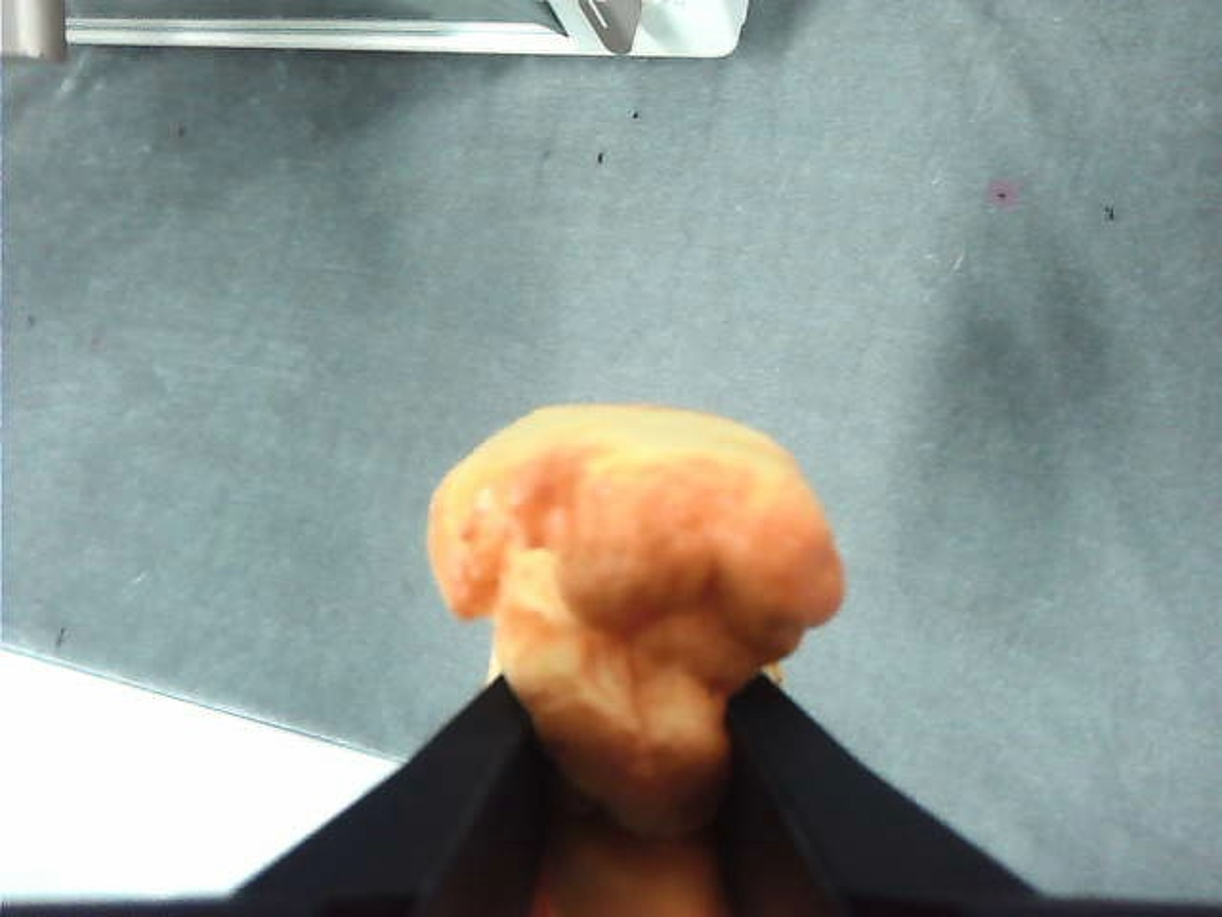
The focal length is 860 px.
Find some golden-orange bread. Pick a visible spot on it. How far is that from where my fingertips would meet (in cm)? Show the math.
Where the fingertips would meet: pixel (633, 662), depth ≈ 12.3 cm
Golden-orange bread: pixel (646, 553), depth ≈ 8.6 cm
Ahead = object depth - fingertip depth = 8.6 - 12.3 = -3.7 cm
Right of the fingertips ≈ 0.1 cm
Down from the fingertips ≈ -2.0 cm
Distance = sqrt(ahead^2 + right^2 + down^2) = sqrt((-3.7)^2 + 0.1^2 + (-2.0)^2) = 4.2 cm
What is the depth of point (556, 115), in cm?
36.6
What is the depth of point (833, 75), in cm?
33.4
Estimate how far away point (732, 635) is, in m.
0.092
